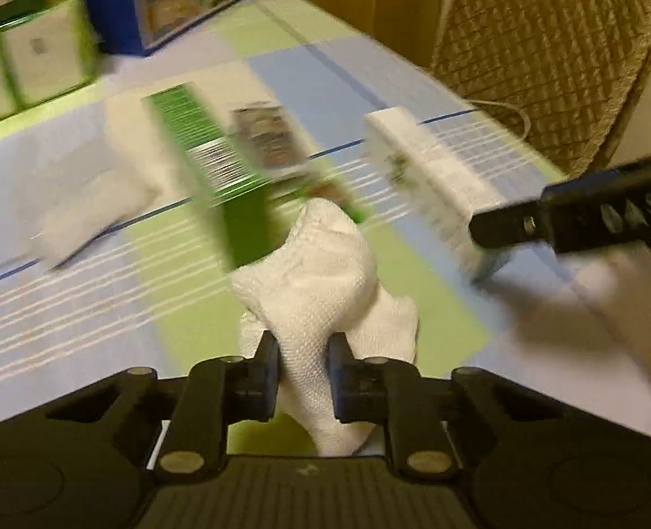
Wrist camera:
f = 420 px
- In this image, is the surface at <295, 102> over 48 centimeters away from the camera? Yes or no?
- no
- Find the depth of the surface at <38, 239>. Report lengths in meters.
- Roughly 0.234 meters from the viewpoint.
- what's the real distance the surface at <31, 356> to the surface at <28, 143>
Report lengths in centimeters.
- 21.7 centimeters or so.
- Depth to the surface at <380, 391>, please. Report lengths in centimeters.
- Its depth is about 9.9 centimeters.
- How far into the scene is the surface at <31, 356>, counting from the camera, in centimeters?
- Estimated at 18.8 centimeters.
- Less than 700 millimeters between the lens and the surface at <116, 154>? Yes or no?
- yes
